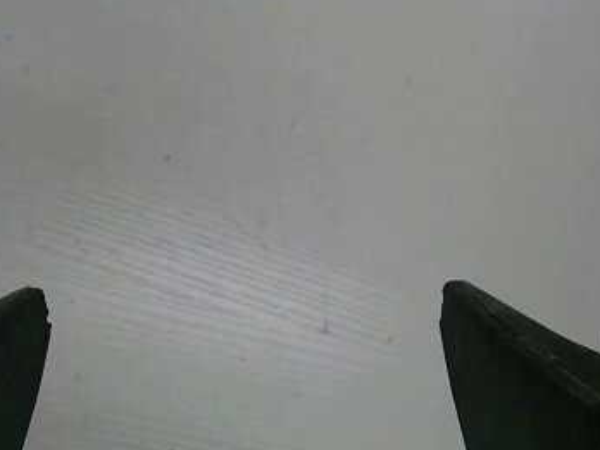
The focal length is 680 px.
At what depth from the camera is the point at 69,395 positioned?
31.5 centimetres

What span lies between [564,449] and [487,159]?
1.149ft

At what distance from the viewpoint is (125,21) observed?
364 mm

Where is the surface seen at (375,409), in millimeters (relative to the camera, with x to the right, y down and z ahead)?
(39, 97, 363)

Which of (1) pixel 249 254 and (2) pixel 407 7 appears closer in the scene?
(1) pixel 249 254

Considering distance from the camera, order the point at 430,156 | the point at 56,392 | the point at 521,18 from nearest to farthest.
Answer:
the point at 56,392 < the point at 430,156 < the point at 521,18

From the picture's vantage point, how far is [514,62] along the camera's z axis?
17.61 inches

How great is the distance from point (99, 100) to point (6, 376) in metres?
0.250

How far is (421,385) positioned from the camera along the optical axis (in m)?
0.376

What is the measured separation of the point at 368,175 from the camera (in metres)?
0.393

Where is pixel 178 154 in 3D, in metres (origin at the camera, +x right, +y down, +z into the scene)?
(-0.065, -0.037, 0.358)

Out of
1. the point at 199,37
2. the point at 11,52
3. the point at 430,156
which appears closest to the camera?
the point at 11,52

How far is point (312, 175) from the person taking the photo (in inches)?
15.01

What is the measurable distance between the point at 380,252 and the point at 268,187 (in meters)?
0.073

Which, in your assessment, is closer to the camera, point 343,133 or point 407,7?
point 343,133

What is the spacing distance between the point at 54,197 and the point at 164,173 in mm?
57

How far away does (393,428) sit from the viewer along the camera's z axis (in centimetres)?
36.5

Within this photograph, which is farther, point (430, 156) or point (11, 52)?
point (430, 156)

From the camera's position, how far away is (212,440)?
33.2cm

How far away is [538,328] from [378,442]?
0.867ft

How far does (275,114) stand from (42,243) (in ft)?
0.470

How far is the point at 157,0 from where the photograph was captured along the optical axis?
1.225 ft

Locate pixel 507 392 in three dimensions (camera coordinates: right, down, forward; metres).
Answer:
(0.033, 0.026, 0.109)
